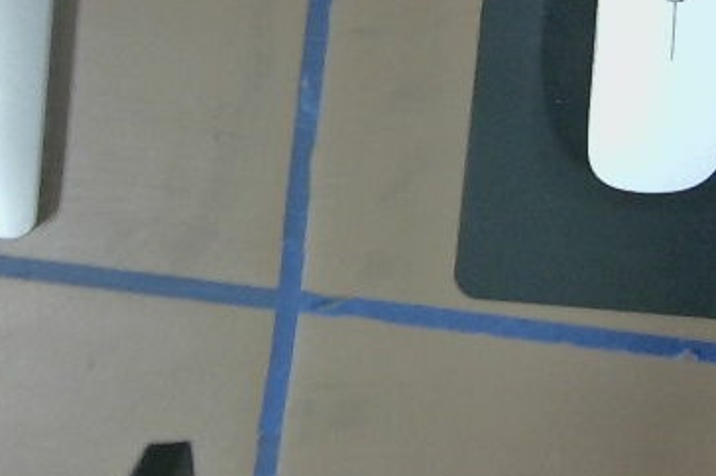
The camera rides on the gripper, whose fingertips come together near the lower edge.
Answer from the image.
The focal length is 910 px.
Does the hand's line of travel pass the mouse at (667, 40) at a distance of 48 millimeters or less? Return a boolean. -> False
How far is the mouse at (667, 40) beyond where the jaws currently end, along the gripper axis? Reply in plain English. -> The mouse at (667, 40) lies ahead of the gripper tips, along the gripper axis, by 207 millimeters.
